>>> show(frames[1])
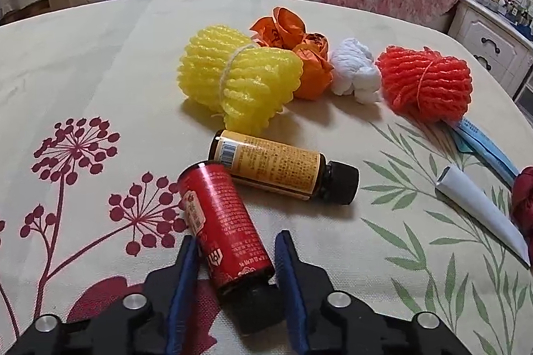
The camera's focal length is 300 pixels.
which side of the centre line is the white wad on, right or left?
right
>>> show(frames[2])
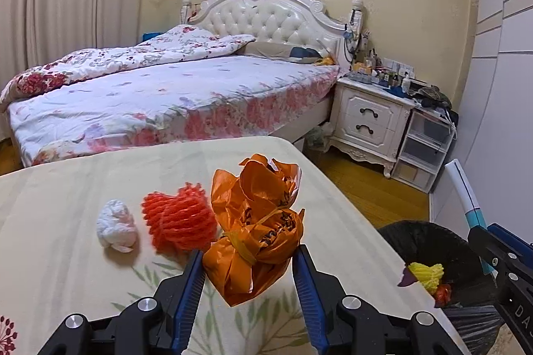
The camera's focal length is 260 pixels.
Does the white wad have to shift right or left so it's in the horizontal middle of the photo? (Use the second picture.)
right
